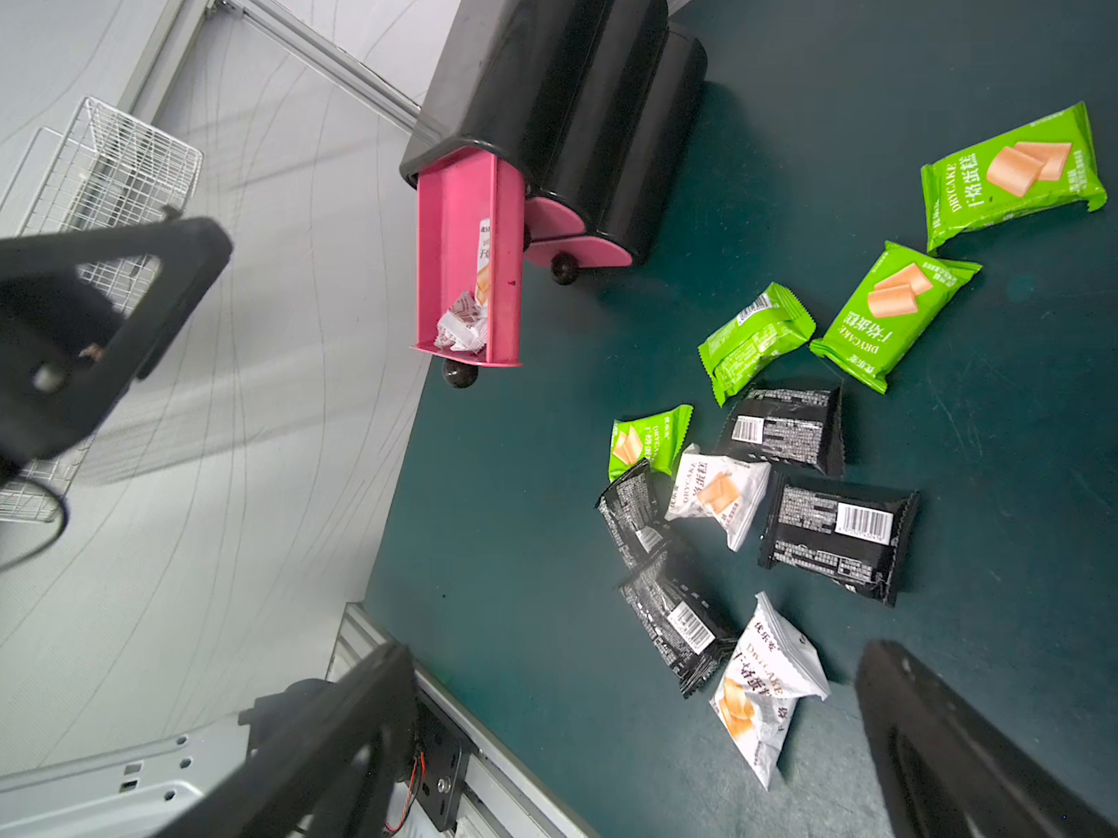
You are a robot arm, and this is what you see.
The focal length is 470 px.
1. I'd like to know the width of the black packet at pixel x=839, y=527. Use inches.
Approximately 2.0 inches.
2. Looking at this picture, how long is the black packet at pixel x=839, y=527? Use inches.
Approximately 2.9 inches.
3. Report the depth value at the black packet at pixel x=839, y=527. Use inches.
Approximately 10.2 inches.
